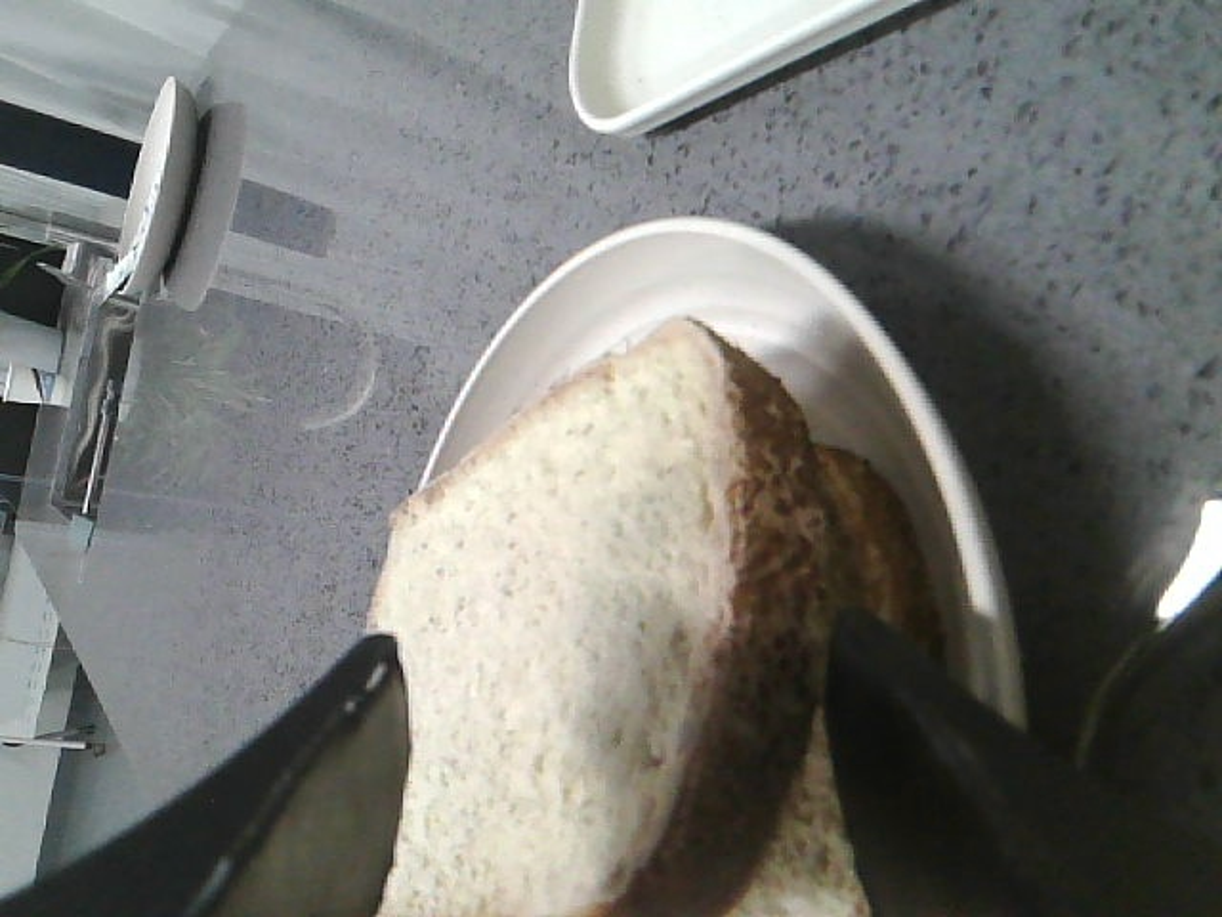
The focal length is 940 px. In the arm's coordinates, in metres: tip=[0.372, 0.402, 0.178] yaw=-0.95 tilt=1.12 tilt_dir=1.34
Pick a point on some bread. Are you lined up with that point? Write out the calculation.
Bread: pixel (600, 597)
Where the gripper would land if lowered straight down: (697, 699)
Offset right in the picture: about -0.024 m
Offset up in the picture: about 0.018 m
Picture right, in the arm's axes = (cos(yaw), sin(yaw)) = (cos(-0.95), sin(-0.95)) = (0.582, -0.813)
Picture up, in the arm's axes = (-sin(yaw), cos(yaw)) = (0.813, 0.582)
Move = offset right * picture right + offset up * picture up = -0.024 * (0.582, -0.813) + 0.018 * (0.813, 0.582) = (0.001, 0.030) m
Target = tip + move = (0.372, 0.402) + (0.001, 0.030) = (0.373, 0.432) m
Length of the move = sqrt(0.001^2 + 0.030^2) = 0.030 m
Lined up (within 0.02 m)? 0.030 >= 0.02, so no
